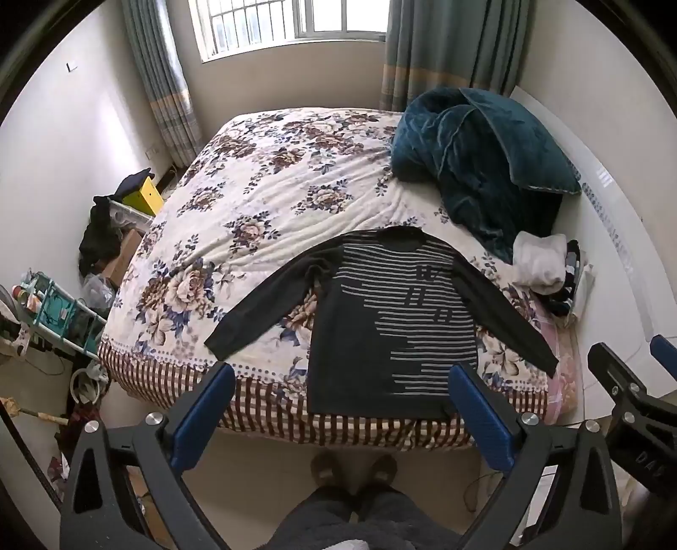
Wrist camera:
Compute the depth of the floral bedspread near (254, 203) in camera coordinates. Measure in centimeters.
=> Roughly 92.7cm.
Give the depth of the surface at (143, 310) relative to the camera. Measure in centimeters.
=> Approximately 70.5cm.
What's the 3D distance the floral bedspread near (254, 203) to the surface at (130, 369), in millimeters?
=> 755mm or so.
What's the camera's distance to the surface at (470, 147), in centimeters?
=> 82.6cm from the camera.
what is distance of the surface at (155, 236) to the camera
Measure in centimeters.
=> The camera is 88.7cm from the surface at (155, 236).
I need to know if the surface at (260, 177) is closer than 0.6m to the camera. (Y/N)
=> N
